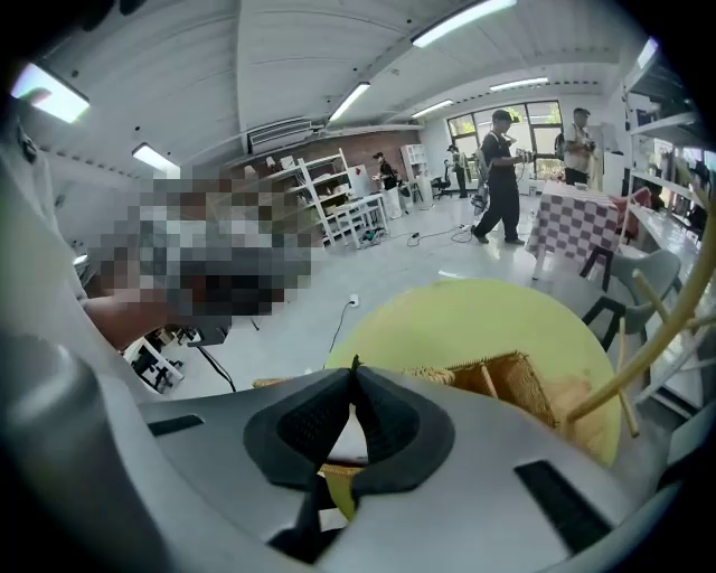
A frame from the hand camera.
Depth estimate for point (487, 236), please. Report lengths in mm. 2055 millimeters or so.
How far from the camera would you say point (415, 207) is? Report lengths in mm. 4708 millimeters from the camera.
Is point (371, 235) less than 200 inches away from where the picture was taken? yes
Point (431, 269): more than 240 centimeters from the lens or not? no
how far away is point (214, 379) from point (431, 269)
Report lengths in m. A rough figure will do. Approximately 2.78 meters.
